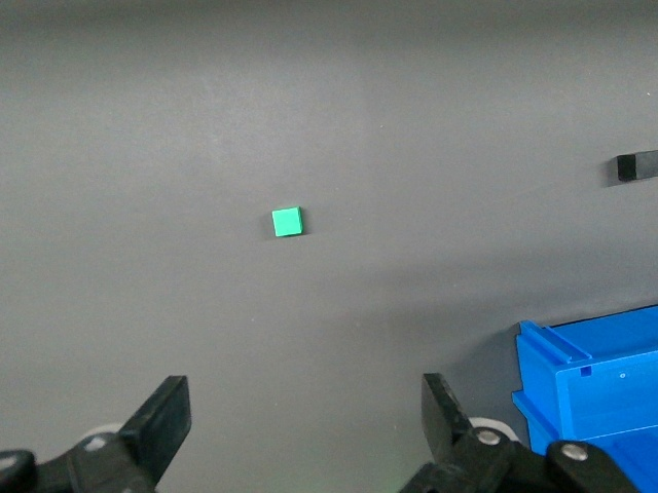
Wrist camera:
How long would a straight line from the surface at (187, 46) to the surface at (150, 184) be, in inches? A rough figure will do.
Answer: 8 in.
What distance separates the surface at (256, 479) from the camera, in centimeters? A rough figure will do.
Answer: 65 cm.
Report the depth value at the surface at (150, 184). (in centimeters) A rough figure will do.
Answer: 56 cm.
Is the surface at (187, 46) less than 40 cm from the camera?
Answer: No.
